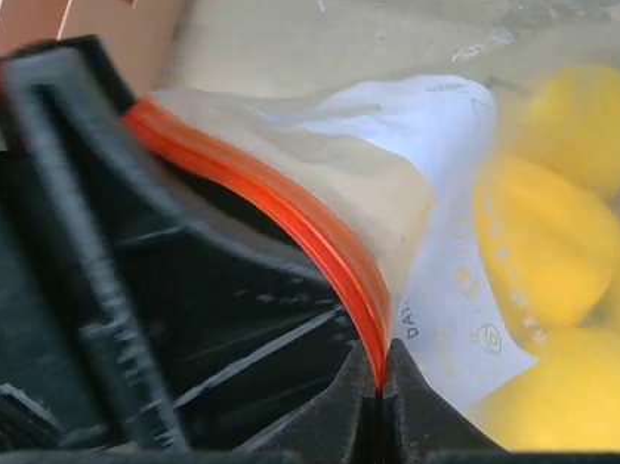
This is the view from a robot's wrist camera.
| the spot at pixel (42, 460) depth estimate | 3.6 centimeters |
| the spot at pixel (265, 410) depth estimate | 15.5 centimeters |
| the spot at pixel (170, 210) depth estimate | 12.6 centimeters |
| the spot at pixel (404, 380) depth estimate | 10.8 centimeters |
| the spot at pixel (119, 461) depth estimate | 3.4 centimeters |
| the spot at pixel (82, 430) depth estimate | 13.9 centimeters |
